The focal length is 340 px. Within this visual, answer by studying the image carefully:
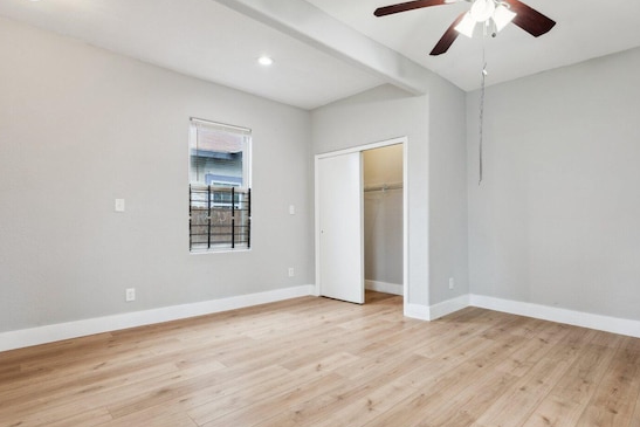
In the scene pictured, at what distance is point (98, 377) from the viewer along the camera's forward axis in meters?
2.37

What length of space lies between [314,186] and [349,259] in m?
1.18

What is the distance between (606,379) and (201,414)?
8.58 feet

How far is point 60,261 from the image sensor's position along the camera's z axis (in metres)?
3.07

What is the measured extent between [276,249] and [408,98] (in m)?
2.49

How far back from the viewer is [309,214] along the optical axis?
16.5ft

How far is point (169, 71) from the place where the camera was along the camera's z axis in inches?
148

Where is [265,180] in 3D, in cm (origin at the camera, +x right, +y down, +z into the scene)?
(-72, -42, 454)

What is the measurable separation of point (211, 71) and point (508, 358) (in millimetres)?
3922

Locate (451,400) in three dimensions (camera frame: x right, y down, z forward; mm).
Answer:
(781, 1118, 2006)

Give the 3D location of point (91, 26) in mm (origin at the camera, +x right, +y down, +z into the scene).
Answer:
(-1893, -1550, 2956)

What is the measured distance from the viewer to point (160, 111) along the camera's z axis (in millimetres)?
3706

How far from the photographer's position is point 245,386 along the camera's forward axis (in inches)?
87.1

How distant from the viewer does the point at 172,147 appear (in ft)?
12.4

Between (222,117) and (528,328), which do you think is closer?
(528,328)

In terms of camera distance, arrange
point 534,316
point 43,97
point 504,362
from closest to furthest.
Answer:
point 504,362
point 43,97
point 534,316

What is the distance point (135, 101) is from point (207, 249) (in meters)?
1.72

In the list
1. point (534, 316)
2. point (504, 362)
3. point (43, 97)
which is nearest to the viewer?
point (504, 362)

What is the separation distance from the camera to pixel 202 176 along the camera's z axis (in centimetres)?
404

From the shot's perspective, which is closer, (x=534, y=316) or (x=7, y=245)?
(x=7, y=245)

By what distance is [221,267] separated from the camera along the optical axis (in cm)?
409

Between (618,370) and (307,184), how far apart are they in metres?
3.84
